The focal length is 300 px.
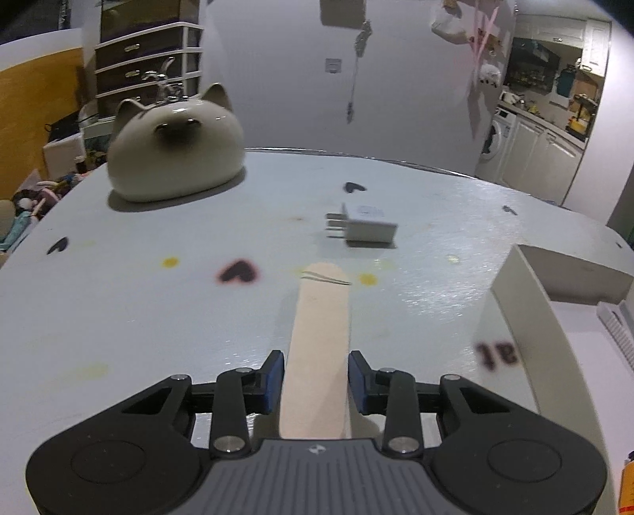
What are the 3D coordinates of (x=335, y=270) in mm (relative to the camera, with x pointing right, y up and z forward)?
(13, 13, 205)

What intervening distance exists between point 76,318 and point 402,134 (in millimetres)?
1128

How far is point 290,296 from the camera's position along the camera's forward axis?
209 mm

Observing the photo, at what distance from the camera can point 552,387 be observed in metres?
0.143

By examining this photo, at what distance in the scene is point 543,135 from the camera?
1545mm

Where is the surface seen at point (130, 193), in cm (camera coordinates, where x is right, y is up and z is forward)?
(-20.7, 10.6, 27.0)

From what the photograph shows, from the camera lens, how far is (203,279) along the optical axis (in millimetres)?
212

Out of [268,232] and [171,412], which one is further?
[268,232]

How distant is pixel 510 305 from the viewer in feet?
0.678

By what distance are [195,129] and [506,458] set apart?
0.334m

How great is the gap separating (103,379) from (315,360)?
0.134m

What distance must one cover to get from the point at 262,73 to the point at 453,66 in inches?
27.09

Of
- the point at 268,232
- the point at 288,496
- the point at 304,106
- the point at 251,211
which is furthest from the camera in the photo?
the point at 304,106

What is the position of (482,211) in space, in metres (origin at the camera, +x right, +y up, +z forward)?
(0.231, 0.108, 0.354)

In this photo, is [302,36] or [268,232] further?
[302,36]

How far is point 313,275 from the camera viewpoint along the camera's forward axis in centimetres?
20.1

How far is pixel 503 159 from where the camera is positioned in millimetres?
2083

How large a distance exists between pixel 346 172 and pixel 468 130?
921mm

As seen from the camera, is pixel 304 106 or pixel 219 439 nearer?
pixel 219 439

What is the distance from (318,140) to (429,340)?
1.002 metres

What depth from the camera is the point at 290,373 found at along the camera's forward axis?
0.137 metres

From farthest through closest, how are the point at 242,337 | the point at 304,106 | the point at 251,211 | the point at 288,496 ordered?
1. the point at 304,106
2. the point at 251,211
3. the point at 242,337
4. the point at 288,496

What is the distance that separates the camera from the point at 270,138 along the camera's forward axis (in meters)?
0.991
